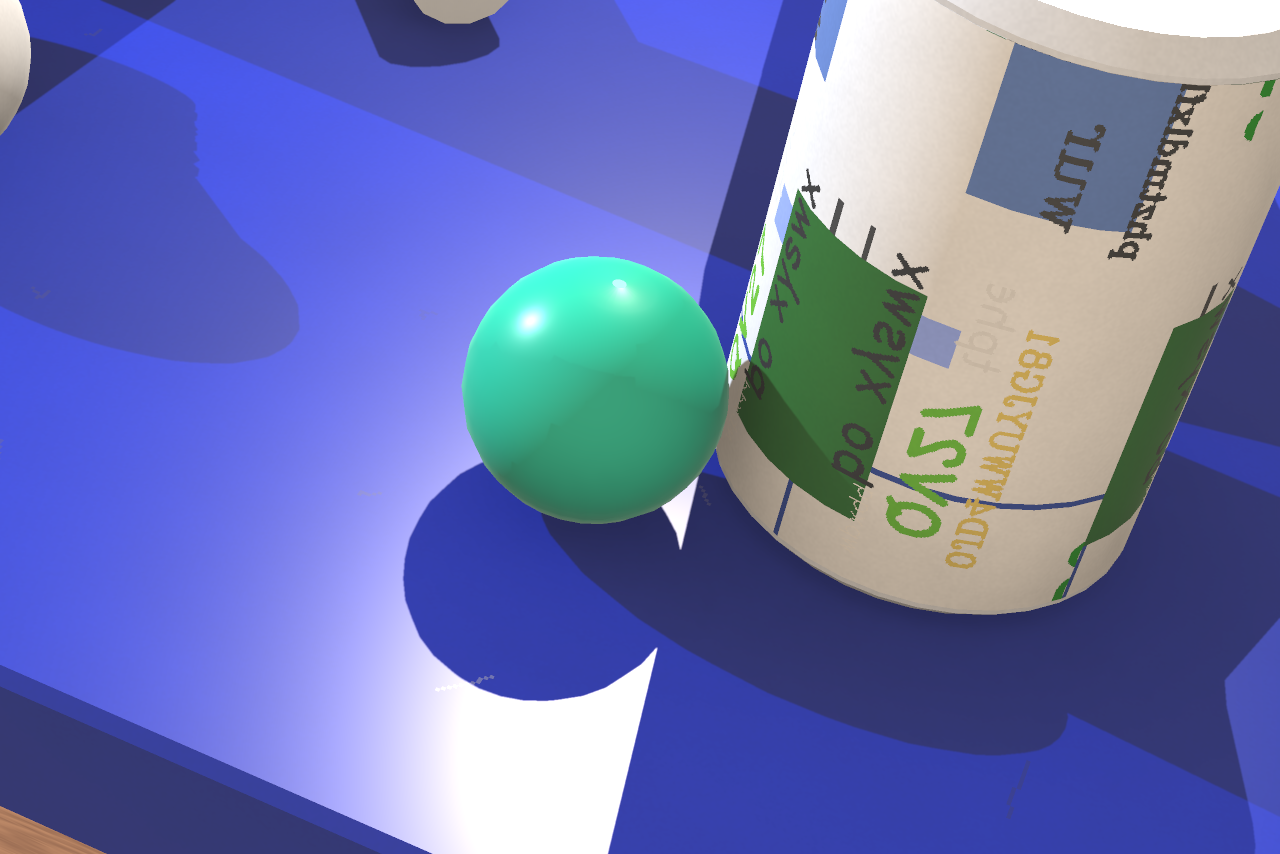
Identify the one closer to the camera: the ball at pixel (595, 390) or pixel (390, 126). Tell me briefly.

I'd say the ball at pixel (595, 390).

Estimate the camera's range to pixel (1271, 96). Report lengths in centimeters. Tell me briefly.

It's about 32.6cm away.

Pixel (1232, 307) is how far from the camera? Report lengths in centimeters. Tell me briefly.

Roughly 47.1cm from the viewpoint.

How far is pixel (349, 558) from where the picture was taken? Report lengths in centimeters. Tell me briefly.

Maybe 37.0cm.

